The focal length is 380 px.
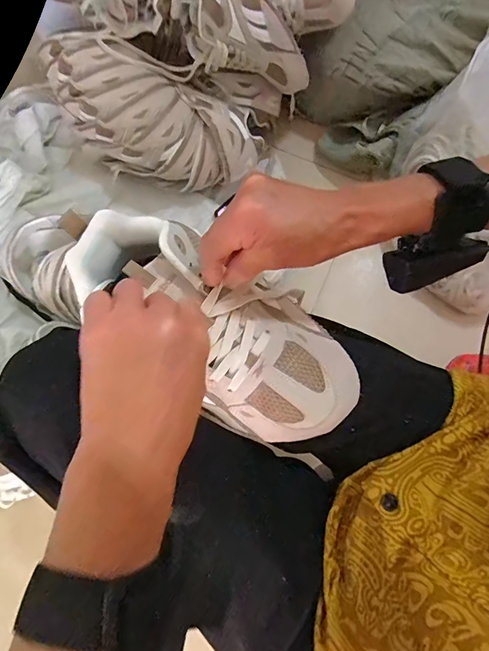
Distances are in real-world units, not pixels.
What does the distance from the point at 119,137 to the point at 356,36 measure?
1.433ft

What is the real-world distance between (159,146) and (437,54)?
20.36 inches

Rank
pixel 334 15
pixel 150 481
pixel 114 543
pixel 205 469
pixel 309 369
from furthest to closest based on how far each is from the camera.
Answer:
1. pixel 334 15
2. pixel 205 469
3. pixel 309 369
4. pixel 150 481
5. pixel 114 543

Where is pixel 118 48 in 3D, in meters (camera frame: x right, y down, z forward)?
(-0.208, -0.458, 0.632)

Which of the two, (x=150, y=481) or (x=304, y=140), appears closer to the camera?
(x=150, y=481)

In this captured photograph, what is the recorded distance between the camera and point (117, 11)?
0.610 metres

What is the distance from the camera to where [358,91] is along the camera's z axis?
703 millimetres

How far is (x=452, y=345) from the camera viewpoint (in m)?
0.727

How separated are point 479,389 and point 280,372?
0.172m

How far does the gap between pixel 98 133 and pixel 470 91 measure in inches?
22.91

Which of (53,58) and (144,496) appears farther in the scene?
(53,58)

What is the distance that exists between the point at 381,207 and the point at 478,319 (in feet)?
1.836

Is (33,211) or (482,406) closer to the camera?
(482,406)

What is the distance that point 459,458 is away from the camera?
0.979 ft

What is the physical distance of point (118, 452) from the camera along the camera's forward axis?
17.6 centimetres

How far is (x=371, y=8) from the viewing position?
639 millimetres

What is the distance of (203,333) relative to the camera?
0.219 m

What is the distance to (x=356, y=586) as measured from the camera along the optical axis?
283 millimetres

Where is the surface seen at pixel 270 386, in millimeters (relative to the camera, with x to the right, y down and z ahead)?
(20, 46, 292)

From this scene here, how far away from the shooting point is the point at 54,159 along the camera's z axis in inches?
30.75

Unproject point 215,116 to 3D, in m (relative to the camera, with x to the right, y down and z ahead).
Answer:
(-0.050, -0.353, 0.646)

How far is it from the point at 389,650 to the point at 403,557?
2.17 inches

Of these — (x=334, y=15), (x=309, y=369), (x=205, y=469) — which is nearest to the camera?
(x=309, y=369)
